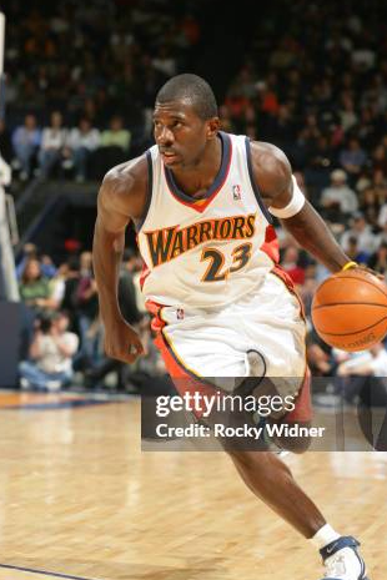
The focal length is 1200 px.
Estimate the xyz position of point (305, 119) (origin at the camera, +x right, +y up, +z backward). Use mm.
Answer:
(1556, 2381, -16627)

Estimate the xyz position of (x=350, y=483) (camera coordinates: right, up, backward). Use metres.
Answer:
(0.97, -1.20, -7.43)

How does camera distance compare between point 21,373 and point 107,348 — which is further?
point 21,373

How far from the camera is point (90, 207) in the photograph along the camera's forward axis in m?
16.3

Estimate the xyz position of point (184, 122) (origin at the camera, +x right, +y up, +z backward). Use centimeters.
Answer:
(-3, 61, -435)

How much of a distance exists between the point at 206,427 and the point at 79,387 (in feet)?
29.6

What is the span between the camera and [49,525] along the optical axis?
5.72 meters

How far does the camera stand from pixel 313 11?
19.1m

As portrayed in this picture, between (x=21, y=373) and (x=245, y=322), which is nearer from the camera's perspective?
(x=245, y=322)

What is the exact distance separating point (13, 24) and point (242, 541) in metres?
15.7

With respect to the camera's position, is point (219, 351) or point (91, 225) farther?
point (91, 225)

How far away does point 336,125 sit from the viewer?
53.8ft

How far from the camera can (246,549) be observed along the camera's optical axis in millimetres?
5279

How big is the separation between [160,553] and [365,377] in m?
6.41

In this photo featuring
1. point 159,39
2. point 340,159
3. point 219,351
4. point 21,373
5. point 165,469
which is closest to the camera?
point 219,351

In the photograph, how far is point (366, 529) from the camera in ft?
19.1

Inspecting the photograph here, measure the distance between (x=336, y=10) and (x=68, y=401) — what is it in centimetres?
964

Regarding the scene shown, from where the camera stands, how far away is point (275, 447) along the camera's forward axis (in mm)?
4625

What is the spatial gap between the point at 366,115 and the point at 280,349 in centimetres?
1240

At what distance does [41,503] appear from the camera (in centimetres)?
635

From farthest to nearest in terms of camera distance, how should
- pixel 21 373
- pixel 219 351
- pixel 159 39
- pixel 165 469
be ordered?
pixel 159 39 → pixel 21 373 → pixel 165 469 → pixel 219 351

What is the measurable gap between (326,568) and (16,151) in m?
12.8

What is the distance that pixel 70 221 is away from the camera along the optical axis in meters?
16.5
